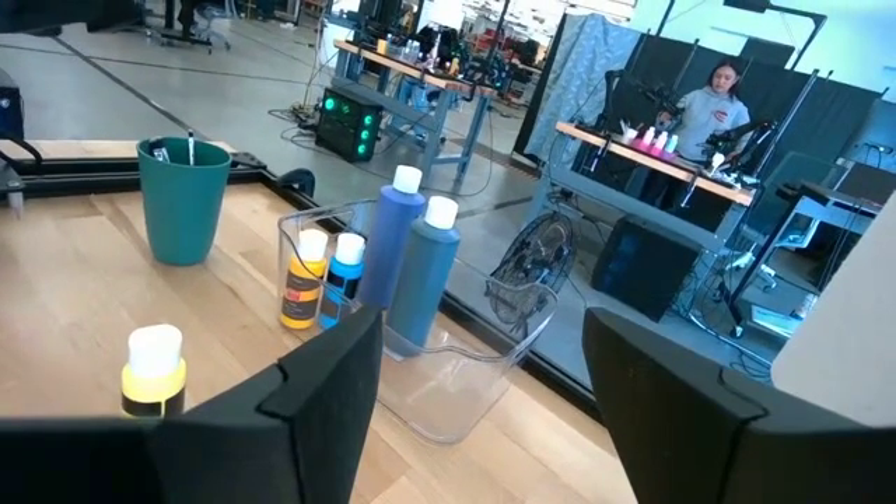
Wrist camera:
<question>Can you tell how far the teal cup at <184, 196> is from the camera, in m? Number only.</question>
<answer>0.456</answer>
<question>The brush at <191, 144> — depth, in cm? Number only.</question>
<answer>50.1</answer>
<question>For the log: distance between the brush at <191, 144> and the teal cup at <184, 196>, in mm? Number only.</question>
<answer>79</answer>
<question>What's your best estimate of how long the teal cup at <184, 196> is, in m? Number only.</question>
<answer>0.140</answer>
